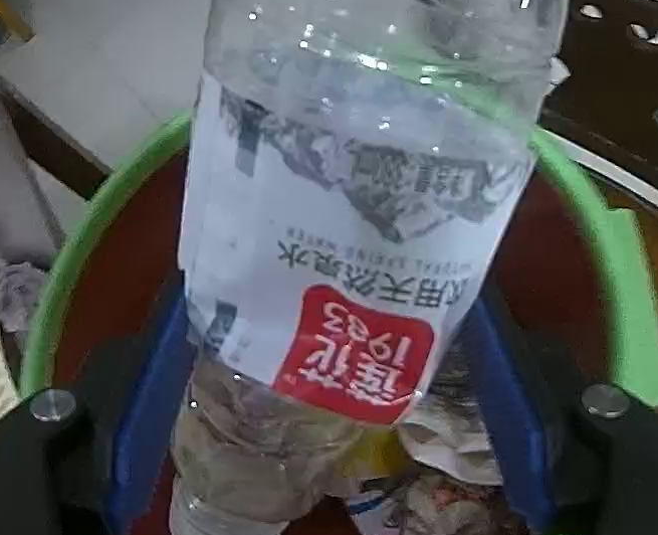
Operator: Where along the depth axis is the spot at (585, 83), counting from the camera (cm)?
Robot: Depth: 45.7 centimeters.
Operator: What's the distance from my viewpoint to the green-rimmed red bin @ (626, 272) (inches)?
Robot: The camera is 7.1 inches from the green-rimmed red bin @ (626, 272).
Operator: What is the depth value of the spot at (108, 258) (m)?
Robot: Estimated at 0.272 meters.
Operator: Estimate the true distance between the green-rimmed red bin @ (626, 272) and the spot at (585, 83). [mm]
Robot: Somewhere around 333 millimeters.
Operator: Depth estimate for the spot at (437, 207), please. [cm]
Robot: The depth is 8.7 centimeters.
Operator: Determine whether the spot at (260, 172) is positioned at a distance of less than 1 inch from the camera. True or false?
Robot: false
